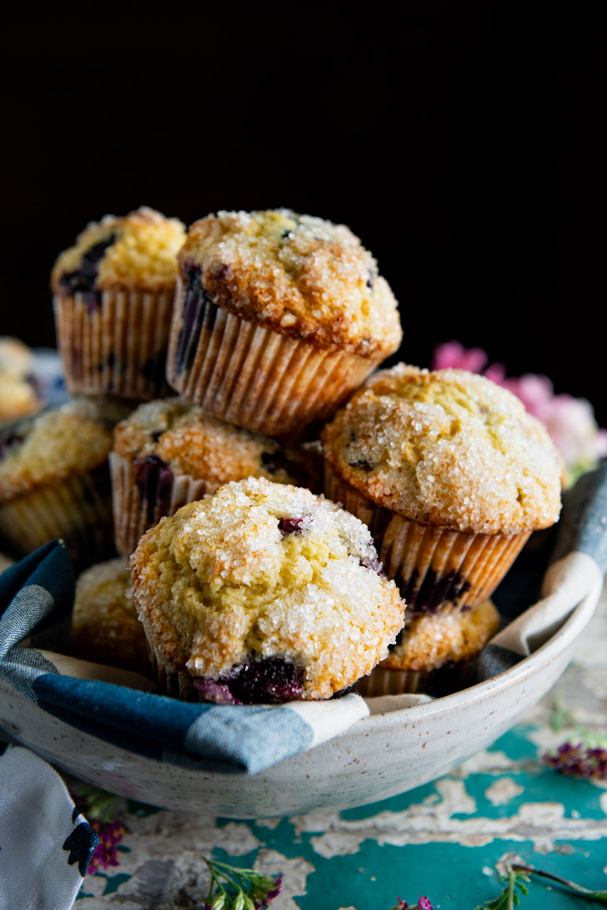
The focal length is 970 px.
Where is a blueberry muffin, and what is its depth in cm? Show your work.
Pixel: (262, 597)
Edges: (133, 584), (401, 609)
Apparent span = sqrt((401 - 133)^2 + (609 - 584)^2) = 269 px
True span: about 7.0 cm
Depth = focal length * true span / apparent span = 970 * 7.0 / 269 = 25.2 cm
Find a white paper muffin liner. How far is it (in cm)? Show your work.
Pixel: (259, 372)
Edges: (168, 349), (348, 393)
Apparent span = sqrt((348 - 168)^2 + (393 - 349)^2) = 185 px
True span: about 6.1 cm
Depth = focal length * true span / apparent span = 970 * 6.1 / 185 = 32.0 cm
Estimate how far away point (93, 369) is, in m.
0.370
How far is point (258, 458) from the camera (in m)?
0.317
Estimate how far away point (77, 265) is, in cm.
36.0
